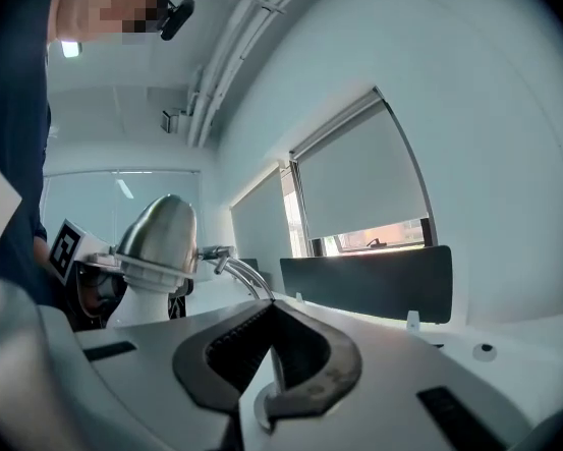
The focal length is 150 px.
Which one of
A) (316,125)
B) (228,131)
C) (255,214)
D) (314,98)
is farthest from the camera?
(228,131)

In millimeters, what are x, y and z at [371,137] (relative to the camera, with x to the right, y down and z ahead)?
(472, -459, 682)

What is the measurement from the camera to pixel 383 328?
418 mm

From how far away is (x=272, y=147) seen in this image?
41.68 inches

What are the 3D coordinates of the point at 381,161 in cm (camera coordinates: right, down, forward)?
(49.8, -31.9, 66.0)

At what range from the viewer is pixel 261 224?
153.5 cm

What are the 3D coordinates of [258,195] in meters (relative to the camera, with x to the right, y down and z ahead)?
(-0.242, -0.307, 1.561)

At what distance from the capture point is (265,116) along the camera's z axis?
3.690 ft

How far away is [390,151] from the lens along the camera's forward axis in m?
0.616

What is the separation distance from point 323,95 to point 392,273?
35.59 inches

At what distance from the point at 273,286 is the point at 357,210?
1015mm

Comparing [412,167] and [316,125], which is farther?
[316,125]

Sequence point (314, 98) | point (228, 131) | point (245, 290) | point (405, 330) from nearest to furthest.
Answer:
point (405, 330)
point (314, 98)
point (245, 290)
point (228, 131)

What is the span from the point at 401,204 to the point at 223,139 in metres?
2.368

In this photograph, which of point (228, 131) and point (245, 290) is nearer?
point (245, 290)

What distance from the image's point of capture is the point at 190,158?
2073mm

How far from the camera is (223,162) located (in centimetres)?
201.9

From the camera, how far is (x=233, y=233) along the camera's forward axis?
2253 millimetres

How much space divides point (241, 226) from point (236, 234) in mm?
244

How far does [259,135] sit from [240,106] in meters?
0.785

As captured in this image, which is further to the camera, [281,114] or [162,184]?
[162,184]

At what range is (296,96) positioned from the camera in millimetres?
822

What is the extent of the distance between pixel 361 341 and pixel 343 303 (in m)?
0.206
